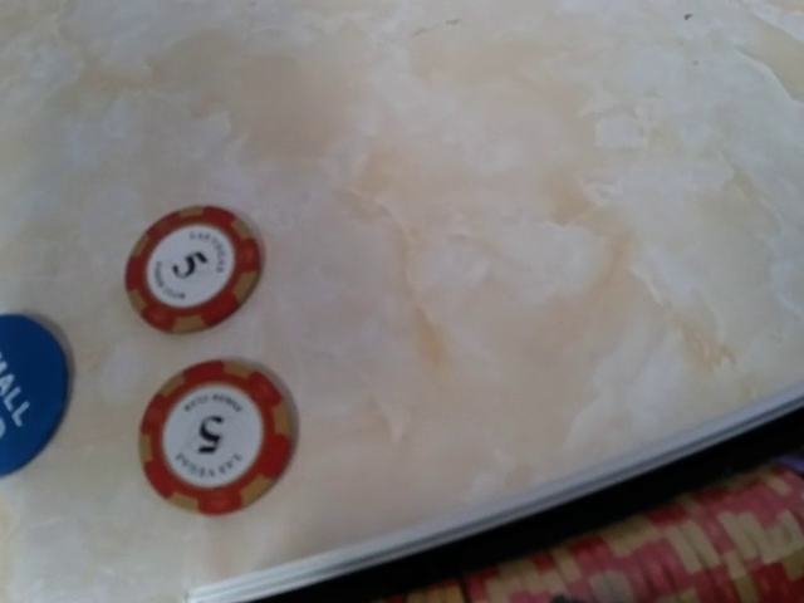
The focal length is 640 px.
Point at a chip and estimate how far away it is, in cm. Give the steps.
Location: (216, 430)
Edges: (205, 513), (227, 362)
Span in pixels = √((227 - 205)² + (513 - 362)²) = 153 px
Real span ≈ 3.9 cm
Depth = focal length × real span / span in pixels = 640 × 3.9 / 153 = 16.3 cm
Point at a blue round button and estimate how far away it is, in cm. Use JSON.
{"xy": [34, 377], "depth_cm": 16.6}
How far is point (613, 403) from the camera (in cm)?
15.5
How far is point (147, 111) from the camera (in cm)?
20.7
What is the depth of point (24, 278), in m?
0.183
